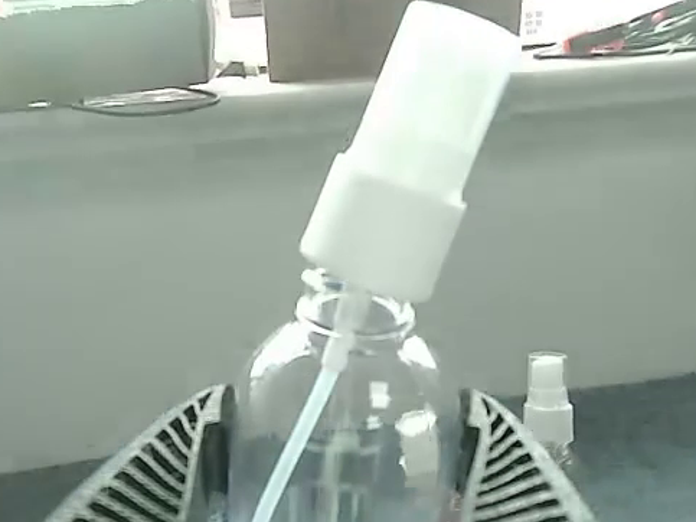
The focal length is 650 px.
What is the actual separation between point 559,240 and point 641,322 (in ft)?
0.348

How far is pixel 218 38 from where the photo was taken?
0.404m

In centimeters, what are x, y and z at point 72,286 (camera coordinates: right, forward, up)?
(-19.7, 45.7, -1.8)

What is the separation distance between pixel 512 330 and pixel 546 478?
431mm

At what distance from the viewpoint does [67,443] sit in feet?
1.629

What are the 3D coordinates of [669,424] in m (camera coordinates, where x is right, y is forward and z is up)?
(0.238, 0.492, -0.122)

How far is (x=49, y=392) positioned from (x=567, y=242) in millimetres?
404

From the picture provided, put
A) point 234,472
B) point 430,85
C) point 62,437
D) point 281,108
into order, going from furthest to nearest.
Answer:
point 62,437
point 281,108
point 234,472
point 430,85

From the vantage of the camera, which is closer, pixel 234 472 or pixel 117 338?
pixel 234 472

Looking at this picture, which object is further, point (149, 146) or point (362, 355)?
point (149, 146)

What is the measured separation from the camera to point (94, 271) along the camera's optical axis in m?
0.455

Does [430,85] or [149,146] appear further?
[149,146]

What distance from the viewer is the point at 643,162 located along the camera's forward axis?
47.4cm

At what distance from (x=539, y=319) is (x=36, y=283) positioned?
376mm

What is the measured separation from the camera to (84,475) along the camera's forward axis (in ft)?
1.594

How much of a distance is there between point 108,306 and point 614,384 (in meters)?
0.408

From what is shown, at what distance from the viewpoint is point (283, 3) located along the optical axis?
17.18 inches

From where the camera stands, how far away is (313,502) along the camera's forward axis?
0.340 feet

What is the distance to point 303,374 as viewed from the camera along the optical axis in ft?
0.348

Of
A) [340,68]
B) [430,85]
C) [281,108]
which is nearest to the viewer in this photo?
[430,85]

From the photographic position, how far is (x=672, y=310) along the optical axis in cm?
52.7

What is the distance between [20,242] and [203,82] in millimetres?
176

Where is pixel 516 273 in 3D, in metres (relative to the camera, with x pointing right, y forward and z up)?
(0.127, 0.497, -0.009)
